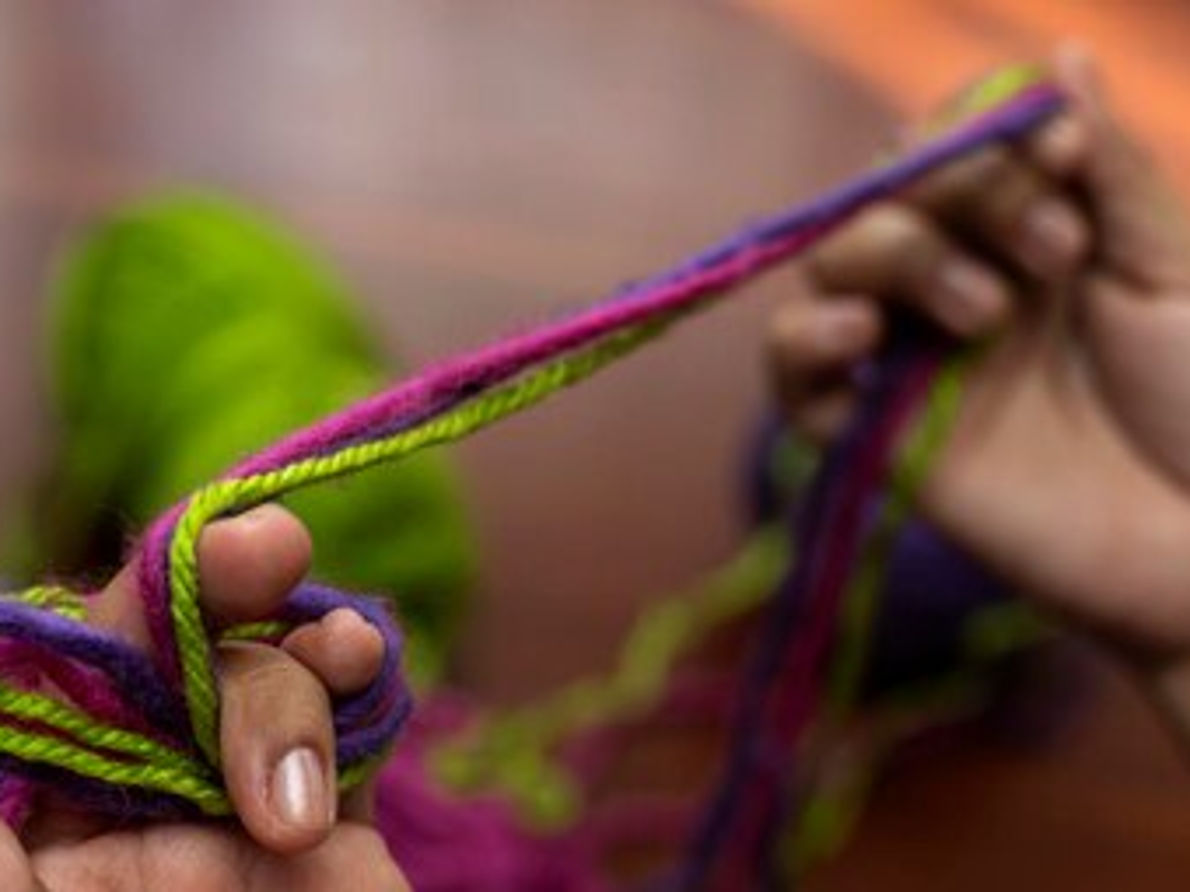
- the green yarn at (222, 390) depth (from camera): 67.9 centimetres
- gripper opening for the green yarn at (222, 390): 9.0 centimetres
